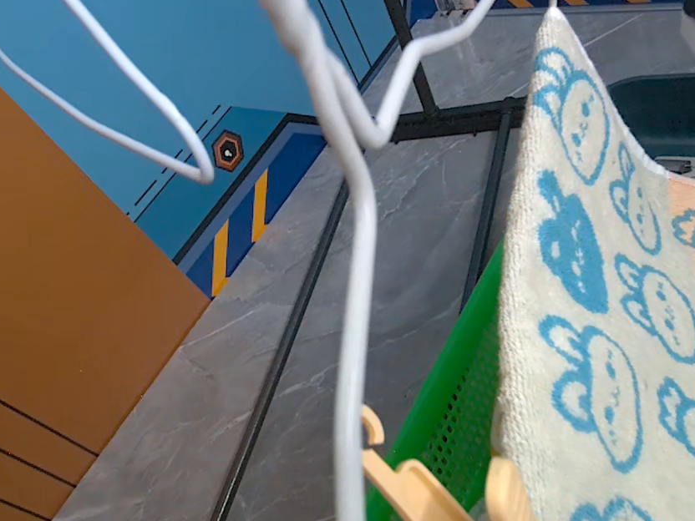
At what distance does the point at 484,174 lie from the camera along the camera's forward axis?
62.9cm

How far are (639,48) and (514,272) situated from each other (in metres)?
0.60

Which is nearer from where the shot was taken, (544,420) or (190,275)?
(544,420)

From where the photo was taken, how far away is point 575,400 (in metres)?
0.16

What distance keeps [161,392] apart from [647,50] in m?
0.66

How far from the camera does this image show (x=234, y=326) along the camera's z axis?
656 mm

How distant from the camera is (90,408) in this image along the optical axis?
1.999 feet

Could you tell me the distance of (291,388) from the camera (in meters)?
0.57

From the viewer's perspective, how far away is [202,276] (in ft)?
2.24

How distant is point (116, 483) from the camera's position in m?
0.59

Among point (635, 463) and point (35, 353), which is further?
point (35, 353)

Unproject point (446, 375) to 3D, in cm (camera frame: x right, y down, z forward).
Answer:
(7.0, 7.6, 39.4)

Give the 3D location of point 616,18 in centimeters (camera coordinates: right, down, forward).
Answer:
(33.4, -28.1, 68.9)

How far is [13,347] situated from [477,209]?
477mm

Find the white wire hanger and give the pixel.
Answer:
[357,372]

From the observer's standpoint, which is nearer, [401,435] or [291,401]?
[401,435]

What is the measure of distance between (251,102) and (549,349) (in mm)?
588

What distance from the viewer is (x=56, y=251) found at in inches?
21.65
